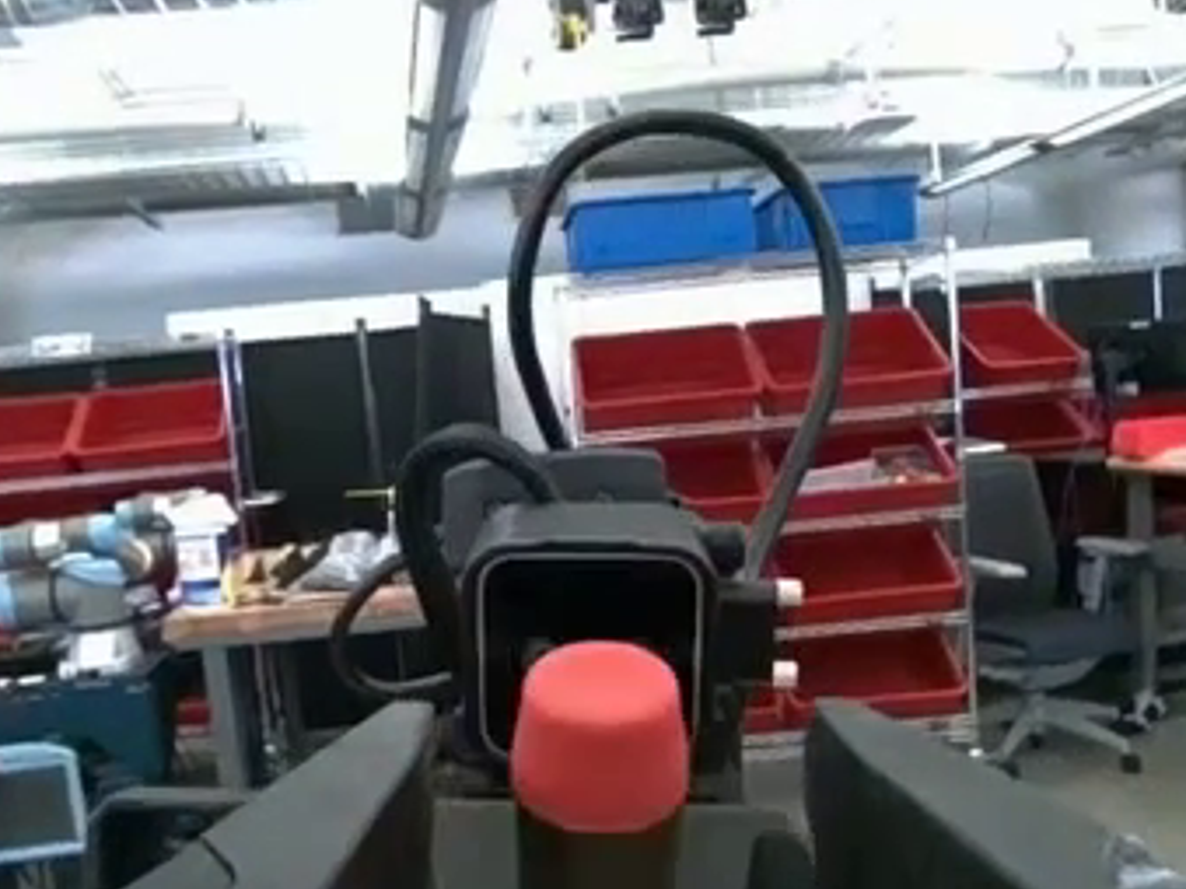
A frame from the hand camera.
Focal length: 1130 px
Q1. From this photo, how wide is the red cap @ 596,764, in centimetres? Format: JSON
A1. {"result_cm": 1.5}

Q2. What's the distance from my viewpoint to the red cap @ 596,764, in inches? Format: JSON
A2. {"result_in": 3.9}

